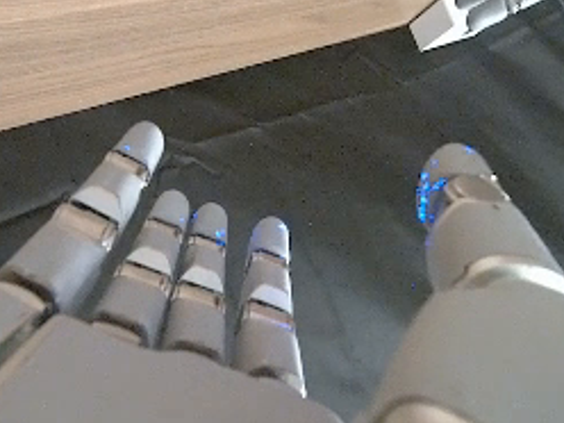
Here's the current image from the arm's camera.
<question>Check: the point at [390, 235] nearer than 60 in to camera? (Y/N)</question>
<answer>Y</answer>
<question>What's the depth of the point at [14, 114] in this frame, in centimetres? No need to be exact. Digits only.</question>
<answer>45</answer>
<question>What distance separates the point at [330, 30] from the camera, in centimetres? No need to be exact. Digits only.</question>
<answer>67</answer>
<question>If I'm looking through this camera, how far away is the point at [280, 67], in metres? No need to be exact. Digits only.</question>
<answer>0.66</answer>
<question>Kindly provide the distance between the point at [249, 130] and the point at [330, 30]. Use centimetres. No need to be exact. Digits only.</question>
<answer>17</answer>
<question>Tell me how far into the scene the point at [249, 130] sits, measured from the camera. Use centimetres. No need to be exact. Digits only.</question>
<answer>61</answer>
